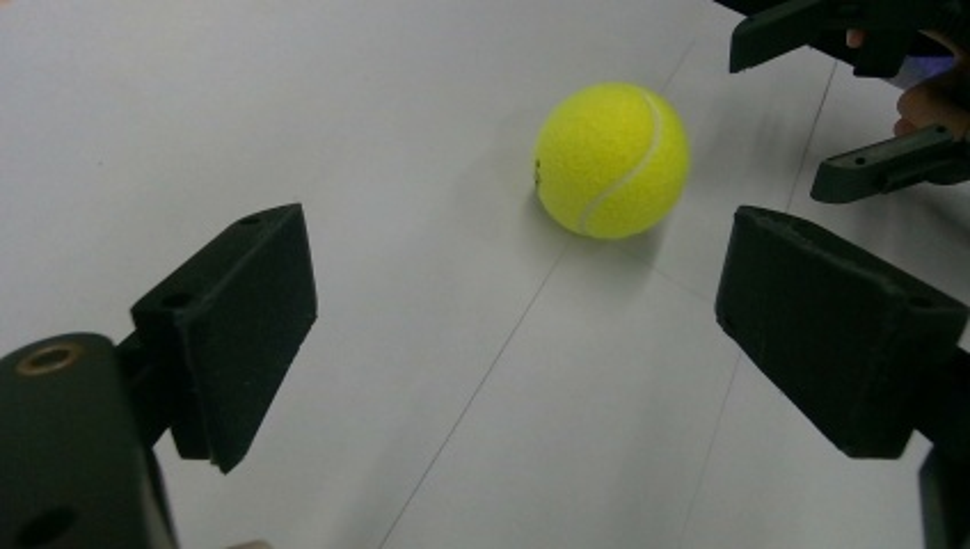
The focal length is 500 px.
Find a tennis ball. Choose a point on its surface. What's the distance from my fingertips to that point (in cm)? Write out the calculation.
Where the fingertips would meet: at (507, 253), depth ≈ 10.8 cm
Tennis ball: at (611, 161), depth ≈ 18.9 cm
Forward = object depth - fingertip depth = 18.9 - 10.8 = 8.1 cm
Right of the fingertips ≈ 4.4 cm
Down from the fingertips ≈ -3.9 cm
Distance = √(forward² + right² + down²) = √(8.1² + 4.4² + (-3.9)²) = 10.0 cm
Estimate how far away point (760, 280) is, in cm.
8.8
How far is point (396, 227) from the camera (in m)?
0.22
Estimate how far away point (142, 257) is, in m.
0.19
